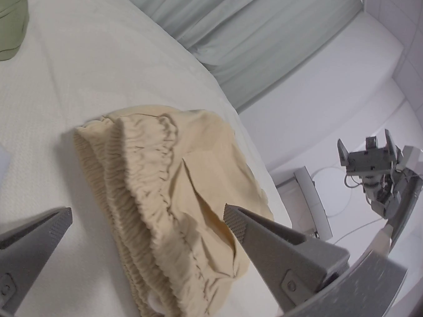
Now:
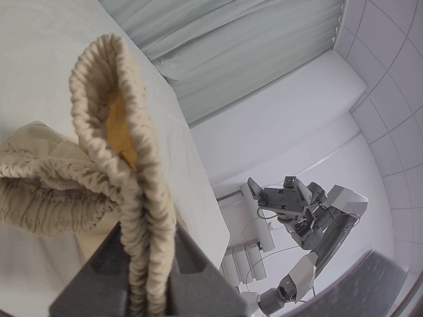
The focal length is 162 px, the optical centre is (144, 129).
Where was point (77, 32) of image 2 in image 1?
[121, 19]
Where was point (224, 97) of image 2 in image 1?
[266, 78]
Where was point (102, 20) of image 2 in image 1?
[135, 12]
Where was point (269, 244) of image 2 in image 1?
[326, 233]
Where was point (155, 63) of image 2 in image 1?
[192, 51]
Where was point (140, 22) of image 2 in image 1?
[170, 11]
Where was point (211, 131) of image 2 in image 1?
[257, 115]
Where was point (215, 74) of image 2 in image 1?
[254, 54]
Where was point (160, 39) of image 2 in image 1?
[193, 25]
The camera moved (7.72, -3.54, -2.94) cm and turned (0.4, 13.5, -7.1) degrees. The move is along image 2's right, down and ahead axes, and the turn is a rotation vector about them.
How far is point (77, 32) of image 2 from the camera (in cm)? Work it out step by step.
In image 1: (121, 19)
Lens distortion: too large to triangulate
Depth by eye ≈ 41.6 cm
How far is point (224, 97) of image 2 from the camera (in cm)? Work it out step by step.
In image 1: (266, 78)
Lens distortion: too large to triangulate
Depth by eye ≈ 186.8 cm
